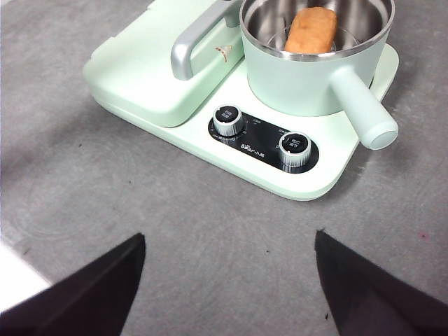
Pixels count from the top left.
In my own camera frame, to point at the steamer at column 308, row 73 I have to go up.
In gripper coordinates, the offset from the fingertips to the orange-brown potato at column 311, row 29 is 82 millimetres right, 85 millimetres up and 242 millimetres forward.
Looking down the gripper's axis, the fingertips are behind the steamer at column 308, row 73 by 218 millimetres.
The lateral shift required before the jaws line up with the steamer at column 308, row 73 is 77 millimetres right.
